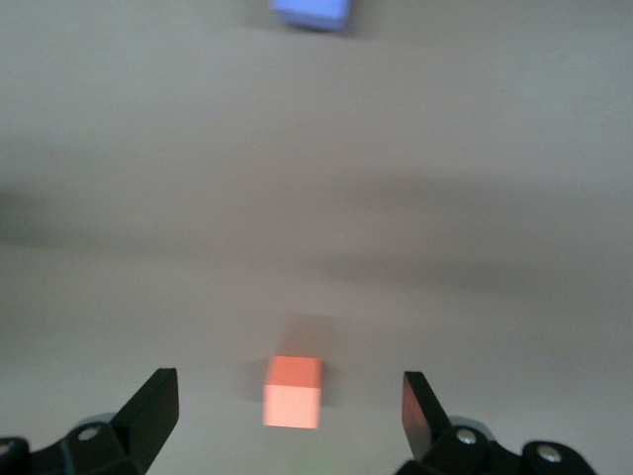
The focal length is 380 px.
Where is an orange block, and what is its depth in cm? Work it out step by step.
Pixel: (293, 380)
Endpoints: (290, 427), (294, 356)
Apparent size = √((294 - 290)² + (427 - 356)²) = 71 px
Real size ≈ 8.6 cm
Distance = focal length × real size / apparent size = 380 × 8.6 / 71 = 46.0 cm
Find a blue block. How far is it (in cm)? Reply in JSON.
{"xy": [321, 15], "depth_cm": 32.5}
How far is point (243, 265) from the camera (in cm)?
46.5
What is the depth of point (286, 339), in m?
0.501
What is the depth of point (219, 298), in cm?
48.1
